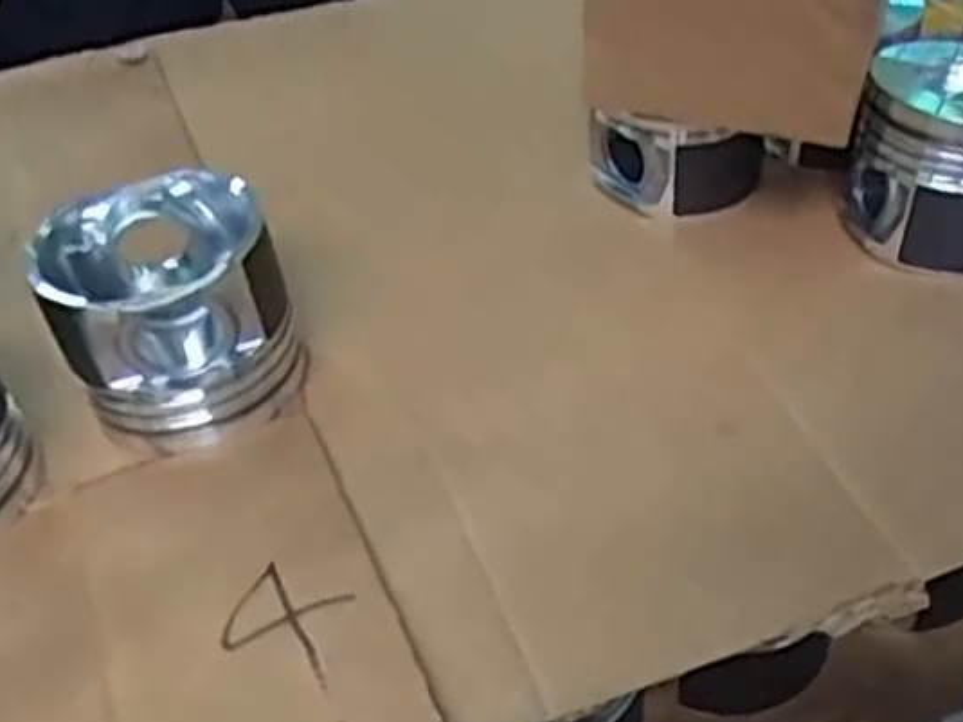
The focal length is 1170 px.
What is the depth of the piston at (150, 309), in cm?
59.6
